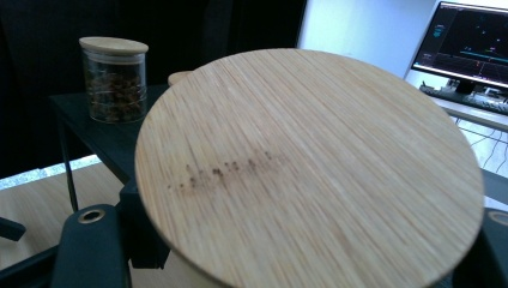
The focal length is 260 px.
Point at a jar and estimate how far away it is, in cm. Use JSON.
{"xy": [113, 55], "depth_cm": 26.8}
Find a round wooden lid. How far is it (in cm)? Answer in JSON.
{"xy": [277, 207], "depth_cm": 5.2}
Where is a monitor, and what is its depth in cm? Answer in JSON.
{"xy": [463, 51], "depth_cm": 138.8}
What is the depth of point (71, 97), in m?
0.345
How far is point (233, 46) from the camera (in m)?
1.538
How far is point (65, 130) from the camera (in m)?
0.345
